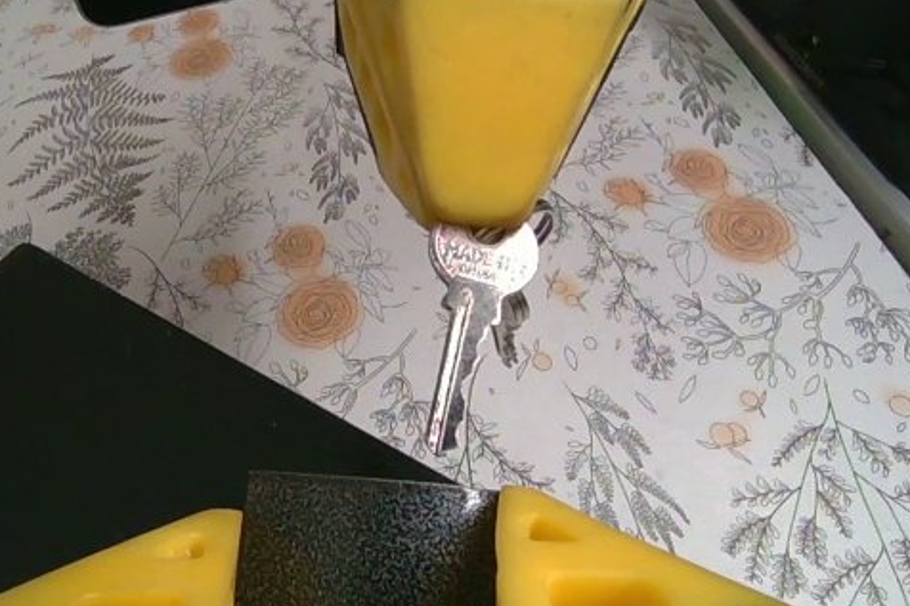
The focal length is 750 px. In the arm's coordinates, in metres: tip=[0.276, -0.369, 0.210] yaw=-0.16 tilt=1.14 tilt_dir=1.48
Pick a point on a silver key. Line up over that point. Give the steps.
Silver key: at (457, 333)
Where the gripper would land: (359, 539)
Gap right in the image ~ 0.016 m
Gap up in the image ~ 0.027 m
Image right, in the arm's axes = (cos(yaw), sin(yaw)) = (cos(-0.16), sin(-0.16)) = (0.987, -0.159)
Image up, in the arm's axes = (-sin(yaw), cos(yaw)) = (0.159, 0.987)
Move = gap right * image right + gap up * image up = 0.016 * (0.987, -0.159) + 0.027 * (0.159, 0.987) = (0.020, 0.024) m
Target = tip + move = (0.276, -0.369) + (0.020, 0.024) = (0.296, -0.345) m
Distance to move = sqrt(0.020**2 + 0.024**2) = 0.031 m
Lined up already (within 0.02 m)? 0.031 >= 0.02, so no
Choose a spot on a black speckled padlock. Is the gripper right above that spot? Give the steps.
Black speckled padlock: at (366, 603)
Where the gripper would land: (359, 539)
Gap right in the image ~ 0.002 m
Gap up in the image ~ -0.010 m
Image right, in the arm's axes = (cos(yaw), sin(yaw)) = (cos(-0.16), sin(-0.16)) = (0.987, -0.159)
Image up, in the arm's axes = (-sin(yaw), cos(yaw)) = (0.159, 0.987)
Move = gap right * image right + gap up * image up = 0.002 * (0.987, -0.159) + (-0.010) * (0.159, 0.987) = (0.000, -0.010) m
Target = tip + move = (0.276, -0.369) + (0.000, -0.010) = (0.276, -0.379) m
Distance to move = sqrt(0.000**2 + (-0.010)**2) = 0.010 m
Lined up (within 0.02 m)? 0.010 < 0.02, so yes
